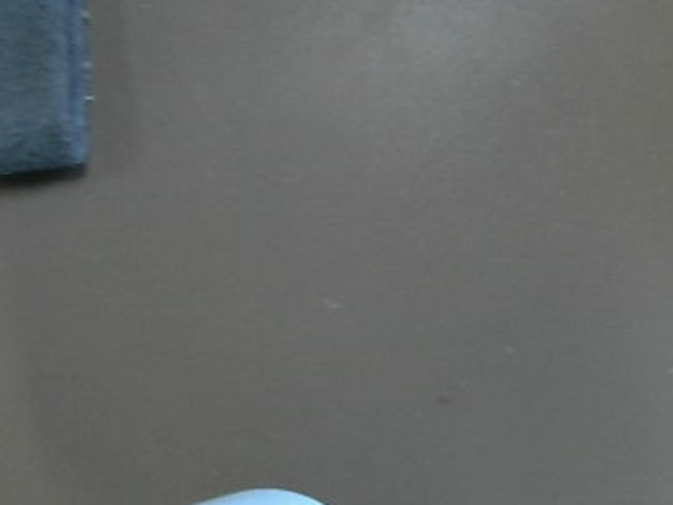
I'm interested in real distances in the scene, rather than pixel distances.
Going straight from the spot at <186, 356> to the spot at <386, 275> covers 67mm.
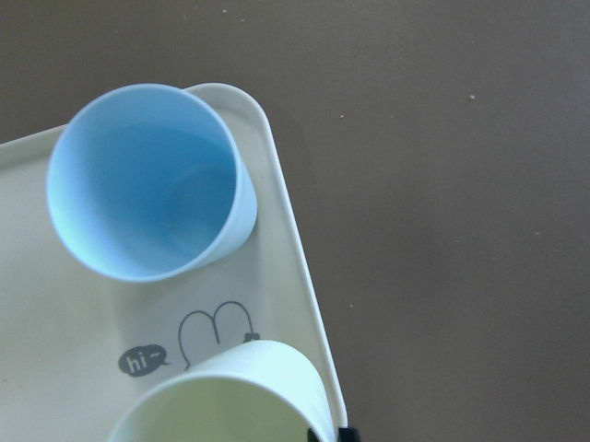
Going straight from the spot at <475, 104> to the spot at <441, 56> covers 33mm.
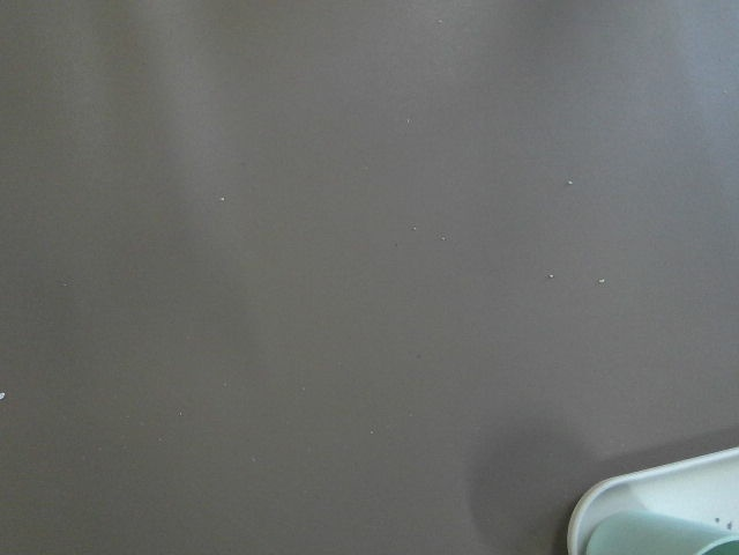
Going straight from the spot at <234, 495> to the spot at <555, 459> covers 174mm.
